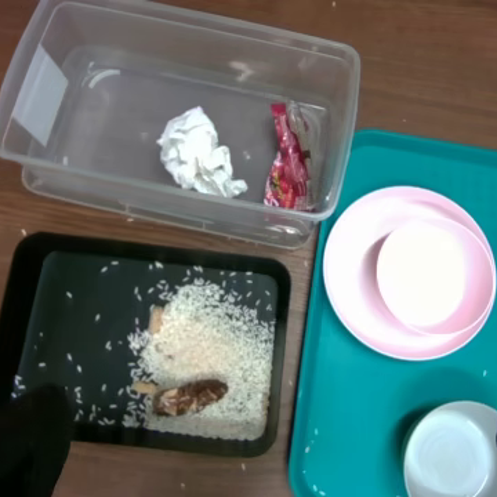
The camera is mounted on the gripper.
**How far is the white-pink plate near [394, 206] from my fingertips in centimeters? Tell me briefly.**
41.9cm away.

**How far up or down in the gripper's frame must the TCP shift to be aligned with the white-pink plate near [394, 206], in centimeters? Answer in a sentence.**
The gripper should go 10.1cm down.

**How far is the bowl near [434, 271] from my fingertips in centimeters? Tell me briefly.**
41.6cm away.

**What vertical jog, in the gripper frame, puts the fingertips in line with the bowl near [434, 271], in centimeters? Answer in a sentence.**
It's 16.0cm down.

